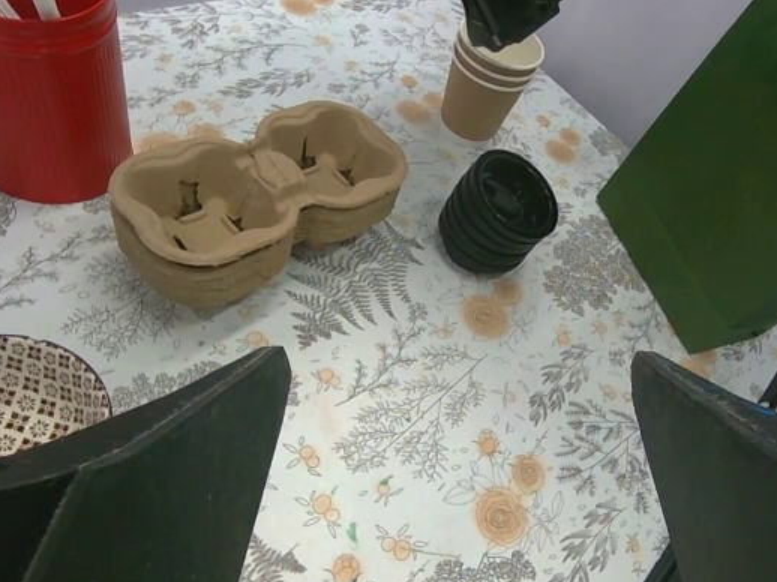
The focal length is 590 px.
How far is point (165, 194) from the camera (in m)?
0.40
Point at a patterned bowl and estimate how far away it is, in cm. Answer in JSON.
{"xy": [41, 384], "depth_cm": 33.7}
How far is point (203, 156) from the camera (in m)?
0.41
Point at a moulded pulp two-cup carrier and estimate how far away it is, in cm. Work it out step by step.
Pixel: (258, 203)
Edge pixels: (124, 253), (393, 142)
Size in the image = sqrt((393 - 124)^2 + (253 - 142)^2) = 291 px
Real size: about 21.7 cm
Depth = focal length * real size / size in the image = 590 * 21.7 / 291 = 44.0 cm
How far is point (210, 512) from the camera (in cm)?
10.6
